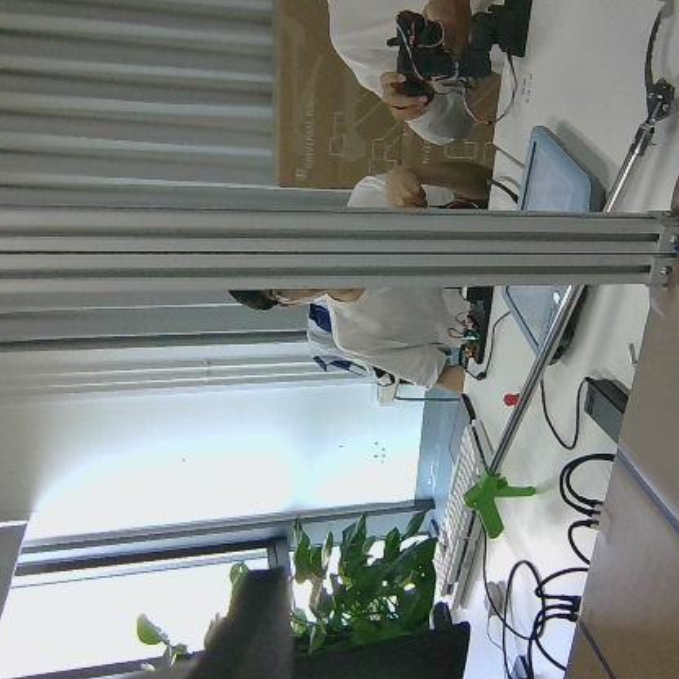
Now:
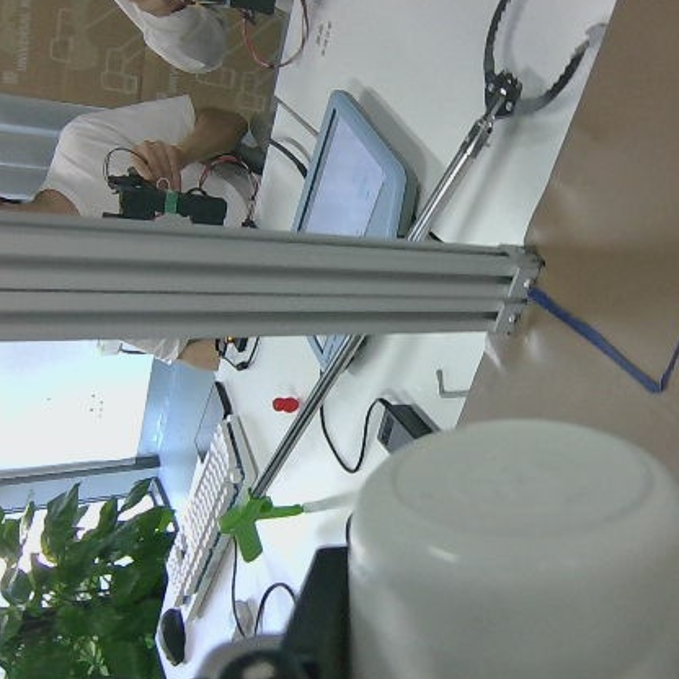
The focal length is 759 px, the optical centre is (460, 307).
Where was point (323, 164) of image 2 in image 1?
[530, 188]
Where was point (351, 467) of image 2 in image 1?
[569, 445]
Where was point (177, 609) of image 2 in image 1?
[444, 601]
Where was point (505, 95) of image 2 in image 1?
[661, 99]
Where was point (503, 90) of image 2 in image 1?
[660, 95]
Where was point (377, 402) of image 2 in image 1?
[584, 381]
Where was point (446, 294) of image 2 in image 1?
[602, 250]
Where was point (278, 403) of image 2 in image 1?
[508, 399]
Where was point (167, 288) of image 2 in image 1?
[392, 247]
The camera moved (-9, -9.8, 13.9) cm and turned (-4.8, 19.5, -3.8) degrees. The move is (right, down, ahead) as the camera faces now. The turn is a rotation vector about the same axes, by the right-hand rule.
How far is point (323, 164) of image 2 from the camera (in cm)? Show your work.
In image 1: (530, 188)
Lens distortion: small
Corrected for the turn = (530, 188) rotated by (4.8, -19.5, 3.8) degrees = (277, 114)
Disparity in y = 114 - 164 = -50 px
Pixels from centre = 114 - 307 = -193 px
Depth = (focal length * move down - pixels from centre * move ahead) / disparity = (759 * (-9.8) - (-193) * 13.9) / (-50) = (-7438.2 - (-2682.7)) / (-50) = -4755.5 / (-50) = 95.1 cm
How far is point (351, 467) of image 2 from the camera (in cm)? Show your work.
In image 1: (569, 445)
Lens distortion: small
Corrected for the turn = (569, 445) rotated by (4.8, -19.5, 3.8) degrees = (301, 379)
Disparity in y = 379 - 467 = -88 px
Pixels from centre = 379 - 307 = 72 px
Depth = (focal length * move down - pixels from centre * move ahead) / disparity = (759 * (-9.8) - 72 * 13.9) / (-88) = (-7438.2 - 1000.8) / (-88) = -8439 / (-88) = 95.9 cm
